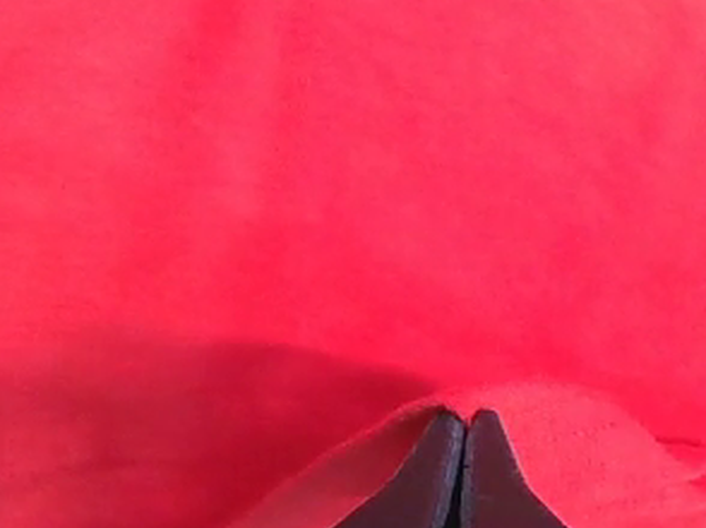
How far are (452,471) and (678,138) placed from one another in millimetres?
155

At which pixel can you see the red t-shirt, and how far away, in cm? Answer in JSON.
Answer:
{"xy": [596, 450], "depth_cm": 22.7}

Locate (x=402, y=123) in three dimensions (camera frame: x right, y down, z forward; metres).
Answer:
(0.011, -0.031, 0.212)

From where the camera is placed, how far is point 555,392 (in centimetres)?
22.5

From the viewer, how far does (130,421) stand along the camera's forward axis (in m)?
0.195

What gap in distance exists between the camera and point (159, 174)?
0.637ft

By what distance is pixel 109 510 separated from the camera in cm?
19.4

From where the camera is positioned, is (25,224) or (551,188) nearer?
(25,224)

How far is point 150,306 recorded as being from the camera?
0.639 feet

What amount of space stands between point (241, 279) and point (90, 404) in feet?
0.125

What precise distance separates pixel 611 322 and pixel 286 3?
109 millimetres

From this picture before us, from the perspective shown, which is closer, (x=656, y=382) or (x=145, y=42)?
(x=145, y=42)

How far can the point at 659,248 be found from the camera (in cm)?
23.8

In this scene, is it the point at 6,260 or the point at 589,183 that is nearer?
the point at 6,260

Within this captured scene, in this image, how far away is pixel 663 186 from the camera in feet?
0.782

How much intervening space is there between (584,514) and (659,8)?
0.426ft

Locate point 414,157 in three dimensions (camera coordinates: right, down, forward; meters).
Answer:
(0.014, -0.024, 0.214)

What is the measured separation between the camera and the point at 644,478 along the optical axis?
9.13 inches
